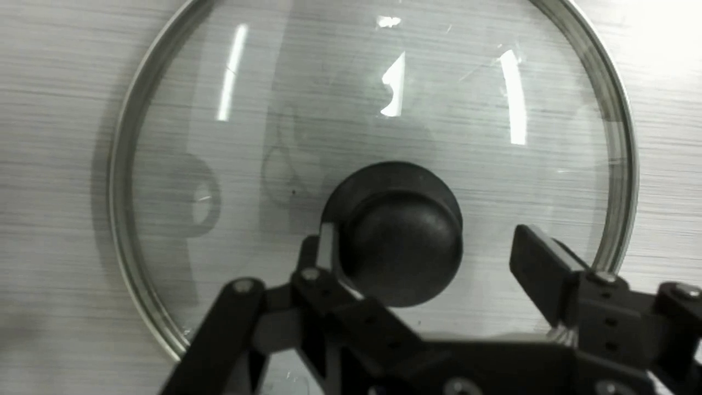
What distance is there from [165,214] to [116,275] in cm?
4.2

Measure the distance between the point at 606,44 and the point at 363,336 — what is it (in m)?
0.190

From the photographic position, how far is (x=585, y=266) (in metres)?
0.130

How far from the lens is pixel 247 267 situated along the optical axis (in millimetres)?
209

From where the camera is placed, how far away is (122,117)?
184 millimetres

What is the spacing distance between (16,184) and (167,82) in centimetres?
8.8

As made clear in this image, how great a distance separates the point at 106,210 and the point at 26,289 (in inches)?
2.36

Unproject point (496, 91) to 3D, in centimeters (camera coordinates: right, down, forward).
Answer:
(7.0, -5.3, 19.6)

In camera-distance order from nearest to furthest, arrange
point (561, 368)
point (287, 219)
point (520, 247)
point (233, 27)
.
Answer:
1. point (561, 368)
2. point (520, 247)
3. point (233, 27)
4. point (287, 219)

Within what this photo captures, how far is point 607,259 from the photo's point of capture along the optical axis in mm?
212

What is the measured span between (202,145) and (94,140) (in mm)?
50

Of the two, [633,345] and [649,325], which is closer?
[633,345]

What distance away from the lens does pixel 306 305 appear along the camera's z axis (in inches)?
4.48

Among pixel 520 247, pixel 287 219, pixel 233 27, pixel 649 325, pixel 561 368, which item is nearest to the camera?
pixel 561 368

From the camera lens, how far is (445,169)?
204 millimetres

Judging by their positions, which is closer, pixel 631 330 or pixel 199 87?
pixel 631 330

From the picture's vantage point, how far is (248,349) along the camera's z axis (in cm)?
9.4

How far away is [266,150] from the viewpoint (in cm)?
19.6

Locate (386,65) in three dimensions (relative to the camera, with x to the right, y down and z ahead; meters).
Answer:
(0.016, -0.064, 0.191)

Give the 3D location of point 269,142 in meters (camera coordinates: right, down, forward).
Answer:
(-0.041, -0.027, 0.195)

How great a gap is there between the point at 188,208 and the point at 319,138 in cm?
7.4

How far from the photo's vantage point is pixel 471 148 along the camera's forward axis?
0.663 ft
